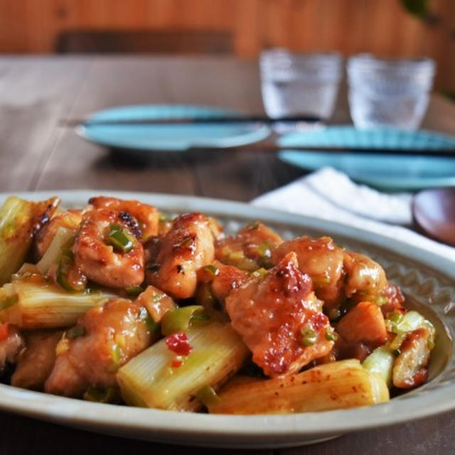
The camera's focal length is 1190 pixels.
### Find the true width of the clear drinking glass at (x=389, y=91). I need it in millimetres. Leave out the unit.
73

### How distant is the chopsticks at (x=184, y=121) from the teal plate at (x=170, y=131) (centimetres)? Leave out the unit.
5.2

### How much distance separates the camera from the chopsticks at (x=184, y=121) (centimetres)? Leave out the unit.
95.0

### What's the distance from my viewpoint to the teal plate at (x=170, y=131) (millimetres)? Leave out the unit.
1000

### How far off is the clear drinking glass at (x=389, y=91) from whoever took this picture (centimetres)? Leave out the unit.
105.4

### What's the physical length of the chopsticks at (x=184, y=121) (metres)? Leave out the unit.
0.210

